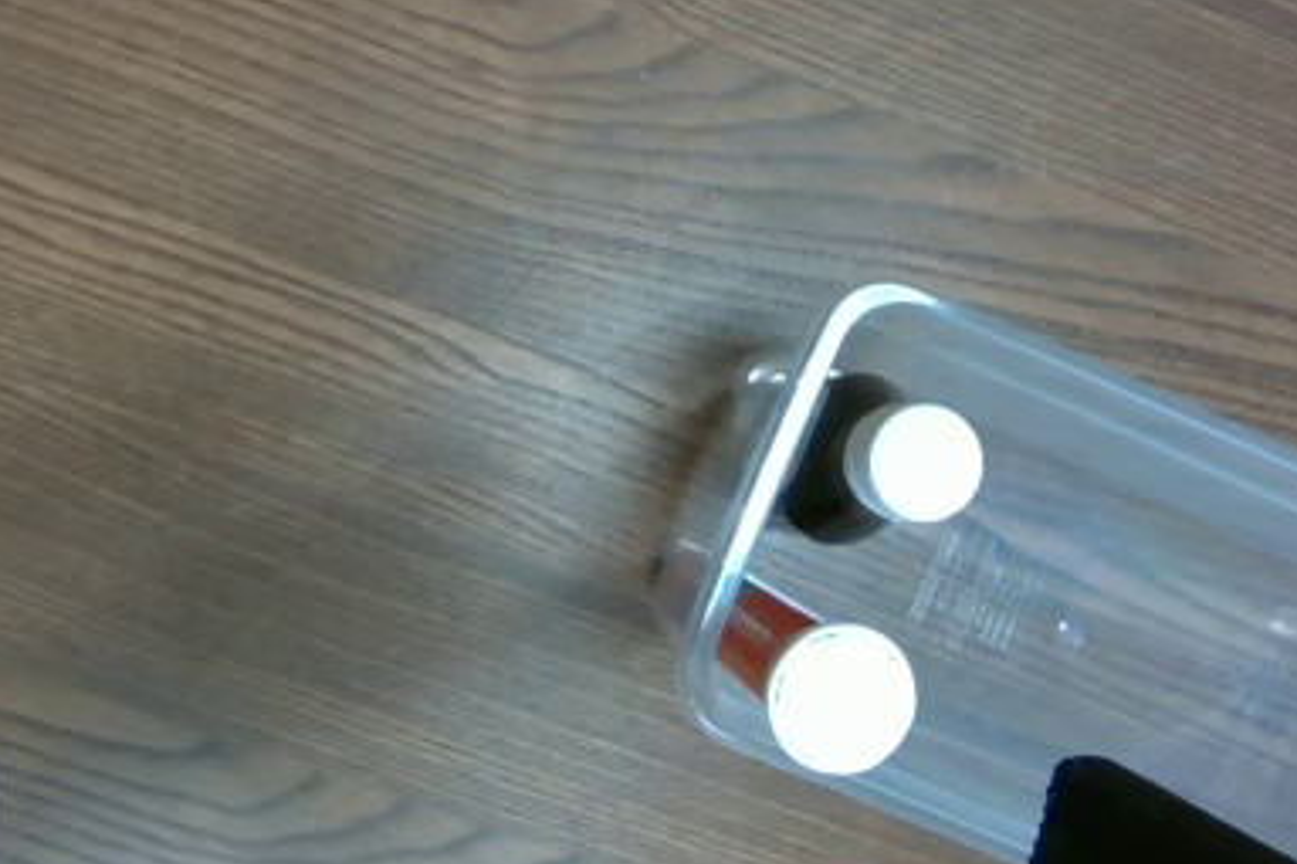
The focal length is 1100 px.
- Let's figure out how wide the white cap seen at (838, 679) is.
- Close to 3.4 centimeters.
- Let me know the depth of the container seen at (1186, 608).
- Around 40.2 centimeters.
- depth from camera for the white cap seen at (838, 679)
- Around 24.7 centimeters.
